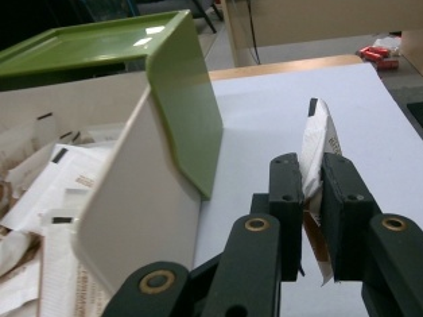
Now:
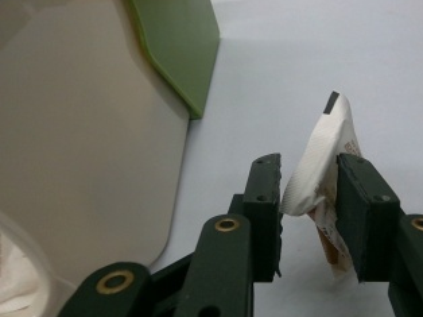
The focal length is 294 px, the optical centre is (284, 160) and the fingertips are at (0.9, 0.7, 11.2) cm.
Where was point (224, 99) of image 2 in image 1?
[227, 182]
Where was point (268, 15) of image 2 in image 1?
[262, 108]
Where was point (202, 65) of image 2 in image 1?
[210, 153]
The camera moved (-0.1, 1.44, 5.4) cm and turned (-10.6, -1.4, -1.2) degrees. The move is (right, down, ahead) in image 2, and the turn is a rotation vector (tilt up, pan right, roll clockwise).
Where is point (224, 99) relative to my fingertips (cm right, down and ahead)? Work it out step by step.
In image 1: (227, 182)
Lens distortion: small
Corrected for the turn = (227, 182) rotated by (10.6, 1.4, 1.2) degrees = (234, 126)
Shift in y = 126 − 99 = 27 px
Pixels from centre = 126 − 160 = -34 px
Depth = (focal length × move down − pixels from centre × move ahead) ÷ shift = (294 × 1.44 − (-34) × 5.4) ÷ 27 = (423.36 − (-183.6)) ÷ 27 = 606.96 ÷ 27 = 22.5 cm
Right of the camera = (x − centre x) × depth ÷ focal length = (224 − 284) × 22.5 ÷ 294 = -4.6 cm
Down from the camera = (y − centre y) × depth ÷ focal length = (99 − 160) × 22.5 ÷ 294 = -4.7 cm
From the fingertips = (right, down, depth) − fingertips = (-4.6, -4.7, 22.5) − (0.9, 0.7, 11.2) = (-5.5, -5.4, 11.3) cm
If I closed now, would that point be between the fingertips? no
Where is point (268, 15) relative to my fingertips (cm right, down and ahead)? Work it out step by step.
In image 1: (262, 108)
Lens distortion: small
Corrected for the turn = (262, 108) rotated by (10.6, 1.4, 1.2) degrees = (270, 49)
Shift in y = 49 − 15 = 34 px
Pixels from centre = 49 − 160 = -111 px
Depth = (focal length × move down − pixels from centre × move ahead) ÷ shift = (294 × 1.44 − (-111) × 5.4) ÷ 34 = (423.36 − (-599.4)) ÷ 34 = 1022.76 ÷ 34 = 30.1 cm
Right of the camera = (x − centre x) × depth ÷ focal length = (268 − 284) × 30.1 ÷ 294 = -1.6 cm
Down from the camera = (y − centre y) × depth ÷ focal length = (15 − 160) × 30.1 ÷ 294 = -14.8 cm
From the fingertips = (right, down, depth) − fingertips = (-1.6, -14.8, 30.1) − (0.9, 0.7, 11.2) = (-2.5, -15.5, 18.9) cm
If I closed now, would that point be between the fingertips? no
